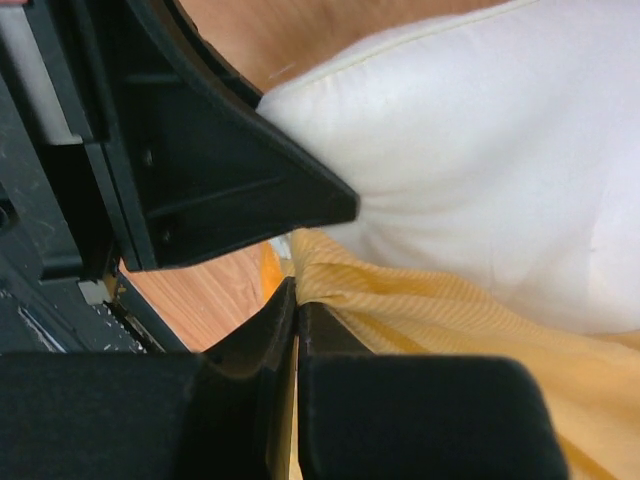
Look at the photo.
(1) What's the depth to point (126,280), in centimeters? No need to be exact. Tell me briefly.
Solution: 35 cm or so.
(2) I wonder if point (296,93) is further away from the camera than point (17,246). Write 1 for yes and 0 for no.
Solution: 0
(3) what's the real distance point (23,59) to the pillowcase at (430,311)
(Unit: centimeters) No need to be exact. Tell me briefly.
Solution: 15 cm
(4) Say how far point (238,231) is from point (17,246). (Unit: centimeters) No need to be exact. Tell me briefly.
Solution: Just about 30 cm.
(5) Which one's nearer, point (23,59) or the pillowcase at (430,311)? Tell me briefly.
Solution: Point (23,59) is in front.
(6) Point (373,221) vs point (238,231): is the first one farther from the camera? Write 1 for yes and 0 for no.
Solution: 1
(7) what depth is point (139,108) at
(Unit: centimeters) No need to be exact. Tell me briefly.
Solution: The camera is 11 cm from point (139,108).
